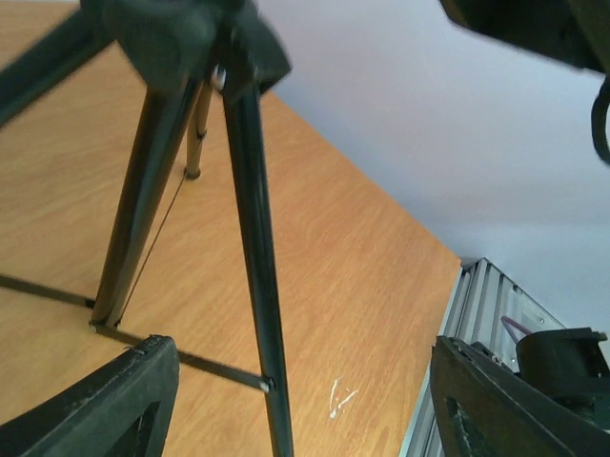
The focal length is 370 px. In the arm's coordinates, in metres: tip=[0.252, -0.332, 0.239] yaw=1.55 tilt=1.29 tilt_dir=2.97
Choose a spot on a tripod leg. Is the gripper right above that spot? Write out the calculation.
Tripod leg: at (242, 114)
Going straight down, the gripper lands: below the image
Gap right in the image ≈ -0.034 m
Gap up in the image ≈ 0.067 m
Image right, in the arm's axes = (cos(yaw), sin(yaw)) = (cos(1.55), sin(1.55)) = (0.021, 1.000)
Image up, in the arm's axes = (-sin(yaw), cos(yaw)) = (-1.000, 0.021)
Move = gap right × image right + gap up × image up = -0.034 × (0.021, 1.000) + 0.067 × (-1.000, 0.021) = (-0.068, -0.033) m
New position = tip + move = (0.252, -0.332) + (-0.068, -0.033) = (0.184, -0.365) m
Distance to move = √((-0.068)² + (-0.033)²) = 0.076 m
Lined up (within 0.02 m)? 0.076 ≥ 0.02, so no
